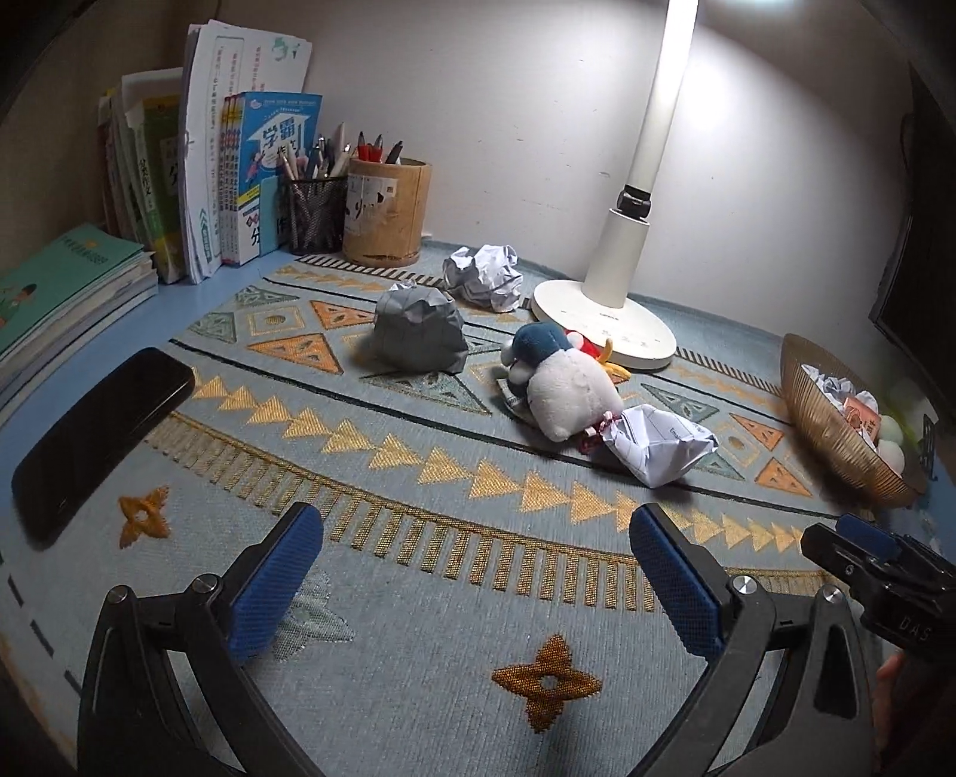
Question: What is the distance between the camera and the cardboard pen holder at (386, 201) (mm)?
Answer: 334 mm.

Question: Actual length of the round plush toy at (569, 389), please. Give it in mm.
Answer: 73 mm.

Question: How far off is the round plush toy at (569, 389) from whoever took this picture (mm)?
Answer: 201 mm.

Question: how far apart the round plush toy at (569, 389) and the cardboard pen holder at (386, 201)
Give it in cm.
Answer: 27.9 cm.

